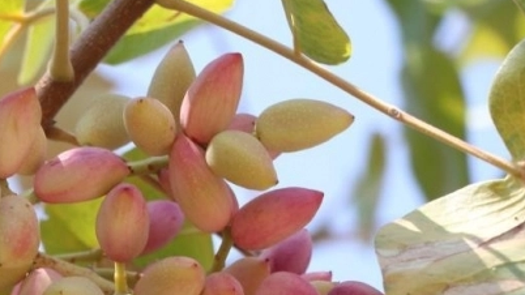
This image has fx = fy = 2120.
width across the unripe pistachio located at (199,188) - 0.010 metres
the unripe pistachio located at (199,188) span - 0.022 metres
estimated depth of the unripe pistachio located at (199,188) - 0.445 metres
